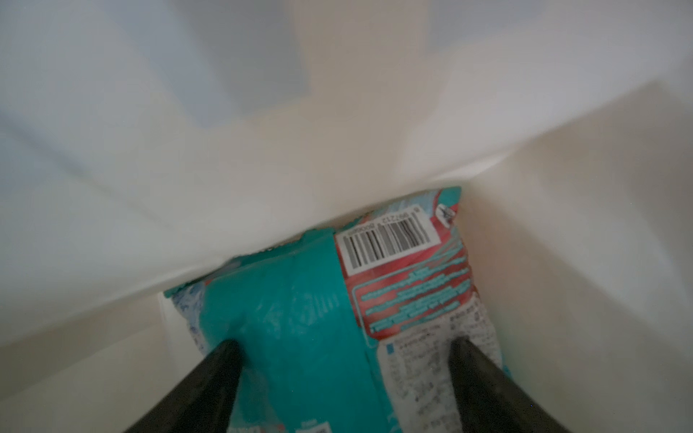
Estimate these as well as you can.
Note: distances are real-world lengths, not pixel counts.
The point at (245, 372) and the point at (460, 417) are 8.0 centimetres apart.
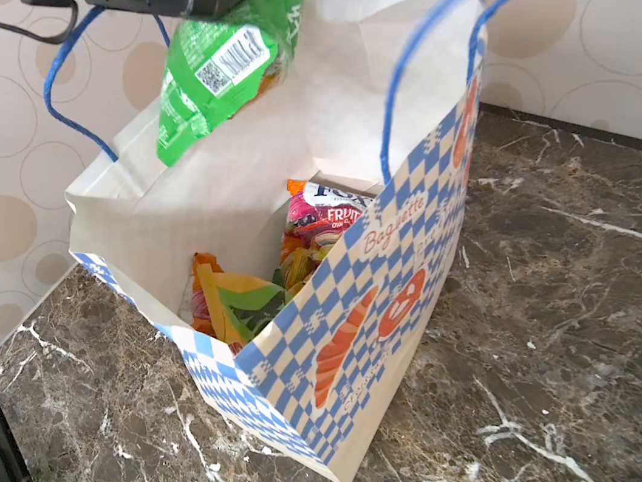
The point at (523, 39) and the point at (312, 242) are 34.1 centimetres apart.
